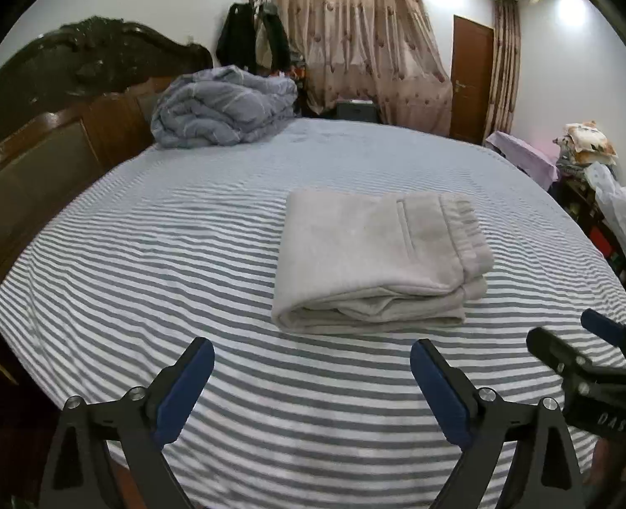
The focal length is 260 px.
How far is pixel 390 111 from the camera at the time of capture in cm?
288.6

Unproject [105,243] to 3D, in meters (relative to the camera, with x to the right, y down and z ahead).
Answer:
(-0.428, -0.029, 0.401)

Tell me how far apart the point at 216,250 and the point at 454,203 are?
0.361 meters

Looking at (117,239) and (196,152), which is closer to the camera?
(117,239)

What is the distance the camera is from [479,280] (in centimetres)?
27.5

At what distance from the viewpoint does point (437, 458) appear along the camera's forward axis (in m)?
0.161

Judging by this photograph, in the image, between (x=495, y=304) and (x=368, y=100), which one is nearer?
(x=495, y=304)

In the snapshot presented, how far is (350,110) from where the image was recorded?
9.101 ft

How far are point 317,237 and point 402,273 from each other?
0.114m

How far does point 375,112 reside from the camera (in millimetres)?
2776

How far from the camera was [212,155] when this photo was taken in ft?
2.565

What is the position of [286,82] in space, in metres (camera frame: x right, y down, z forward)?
(-0.147, -0.974, 1.208)

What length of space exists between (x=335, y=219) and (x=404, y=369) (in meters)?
0.218

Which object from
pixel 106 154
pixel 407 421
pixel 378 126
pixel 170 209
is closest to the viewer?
pixel 407 421

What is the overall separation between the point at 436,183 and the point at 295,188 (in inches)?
15.35

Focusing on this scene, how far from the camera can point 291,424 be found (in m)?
0.199

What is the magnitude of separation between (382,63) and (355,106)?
2.417ft

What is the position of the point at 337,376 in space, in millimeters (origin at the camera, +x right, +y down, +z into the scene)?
(25, 122, 237)

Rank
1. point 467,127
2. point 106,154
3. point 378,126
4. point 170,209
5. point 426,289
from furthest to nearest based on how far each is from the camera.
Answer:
point 467,127
point 378,126
point 106,154
point 170,209
point 426,289

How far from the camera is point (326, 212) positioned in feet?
1.207

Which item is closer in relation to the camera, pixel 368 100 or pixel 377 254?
pixel 377 254

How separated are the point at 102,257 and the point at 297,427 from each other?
1.484ft

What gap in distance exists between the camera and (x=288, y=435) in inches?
7.52
